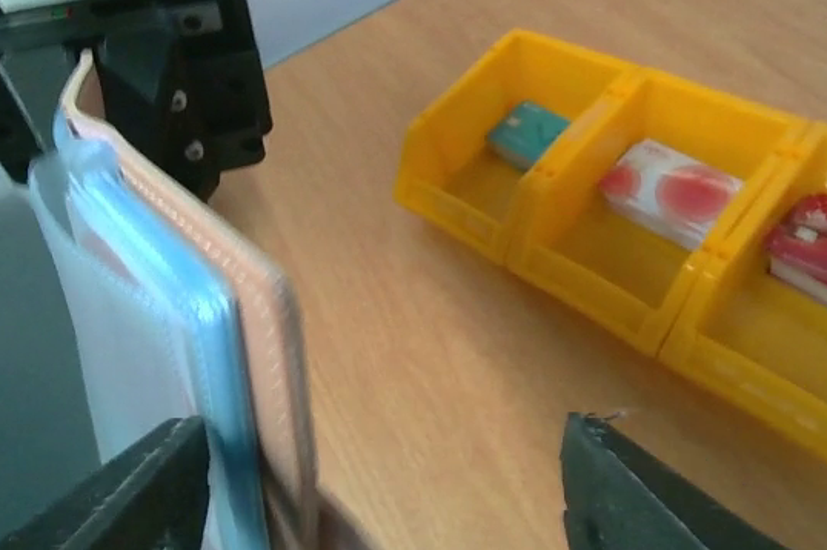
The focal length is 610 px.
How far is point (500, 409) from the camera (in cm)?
41.4
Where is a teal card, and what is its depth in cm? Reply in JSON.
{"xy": [524, 132], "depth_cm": 52.5}
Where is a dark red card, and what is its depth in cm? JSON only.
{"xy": [824, 255], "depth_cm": 37.4}
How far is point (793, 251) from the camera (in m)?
0.381
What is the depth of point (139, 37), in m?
0.181
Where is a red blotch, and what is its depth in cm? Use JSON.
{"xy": [677, 186], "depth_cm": 44.3}
